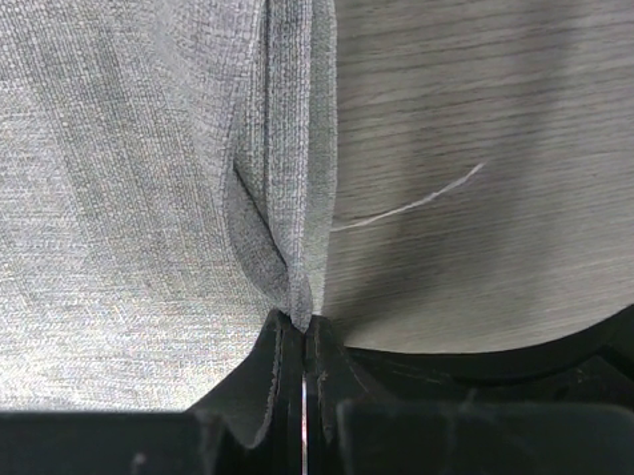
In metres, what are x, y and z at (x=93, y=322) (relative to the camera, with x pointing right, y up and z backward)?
(-0.077, -0.029, -0.178)

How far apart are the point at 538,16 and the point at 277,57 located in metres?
0.077

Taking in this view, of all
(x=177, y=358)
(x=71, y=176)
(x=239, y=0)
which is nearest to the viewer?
(x=239, y=0)

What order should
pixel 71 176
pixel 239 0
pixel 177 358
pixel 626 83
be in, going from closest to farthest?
pixel 239 0
pixel 71 176
pixel 626 83
pixel 177 358

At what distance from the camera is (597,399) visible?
0.366 feet

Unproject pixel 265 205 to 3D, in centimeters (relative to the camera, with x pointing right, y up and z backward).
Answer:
(-1.5, 0.9, -15.7)

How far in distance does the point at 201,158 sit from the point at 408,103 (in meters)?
0.063

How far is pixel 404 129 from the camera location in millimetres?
163

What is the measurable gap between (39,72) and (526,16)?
0.132 metres

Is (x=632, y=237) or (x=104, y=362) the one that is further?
(x=632, y=237)

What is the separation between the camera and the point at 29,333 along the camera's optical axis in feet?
0.575

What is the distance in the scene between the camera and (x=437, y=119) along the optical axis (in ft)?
0.535

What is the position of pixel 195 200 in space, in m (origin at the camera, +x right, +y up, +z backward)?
(-0.037, 0.011, -0.160)

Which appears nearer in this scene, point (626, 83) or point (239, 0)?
point (239, 0)

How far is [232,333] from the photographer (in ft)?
0.632

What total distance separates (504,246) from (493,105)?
0.060 meters

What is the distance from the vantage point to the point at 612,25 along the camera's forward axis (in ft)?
0.515

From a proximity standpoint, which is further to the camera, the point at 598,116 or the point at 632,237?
the point at 632,237

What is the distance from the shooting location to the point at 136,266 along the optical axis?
0.169 meters

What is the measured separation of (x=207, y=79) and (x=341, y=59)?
3.8 centimetres

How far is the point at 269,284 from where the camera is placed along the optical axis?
0.173 m

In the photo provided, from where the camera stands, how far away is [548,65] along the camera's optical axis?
0.526ft

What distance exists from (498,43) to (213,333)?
13.4 centimetres
